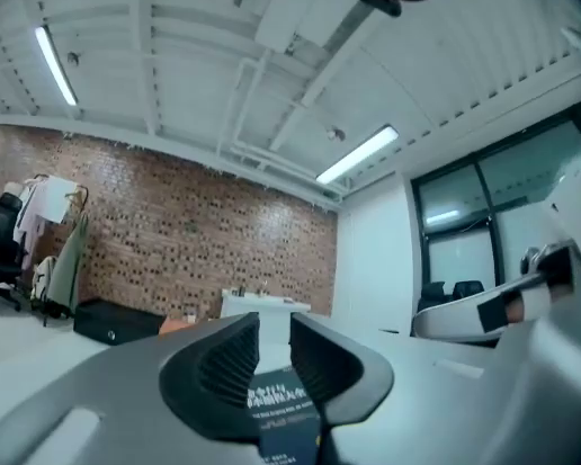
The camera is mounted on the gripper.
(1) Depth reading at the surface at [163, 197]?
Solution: ~1.8 metres.
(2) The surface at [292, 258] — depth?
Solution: ~2.5 metres.
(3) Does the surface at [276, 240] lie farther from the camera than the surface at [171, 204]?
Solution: Yes.
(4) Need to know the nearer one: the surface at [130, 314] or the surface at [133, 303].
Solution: The surface at [130, 314].
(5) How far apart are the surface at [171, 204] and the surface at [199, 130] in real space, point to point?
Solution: ~1.2 metres.
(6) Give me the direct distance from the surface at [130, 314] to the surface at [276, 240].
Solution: ~2.1 metres.
